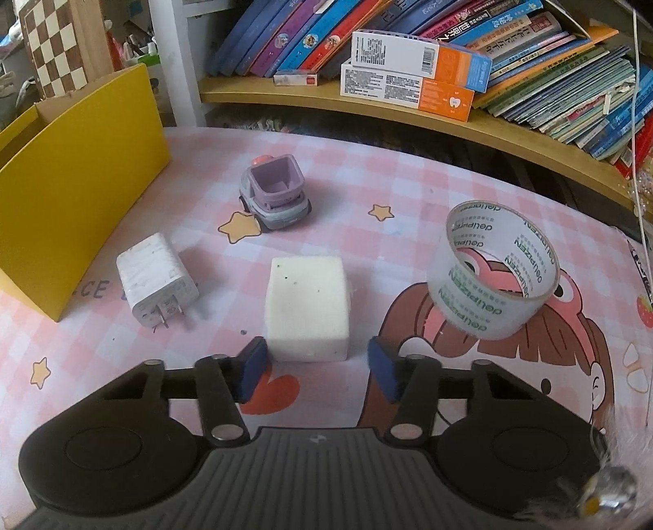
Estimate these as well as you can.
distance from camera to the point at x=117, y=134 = 20.6 cm.
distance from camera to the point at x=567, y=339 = 16.1 cm.
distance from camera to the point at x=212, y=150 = 30.9 cm.
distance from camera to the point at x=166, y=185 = 27.1 cm.
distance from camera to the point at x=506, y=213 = 18.0 cm.
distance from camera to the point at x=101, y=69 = 23.1 cm.
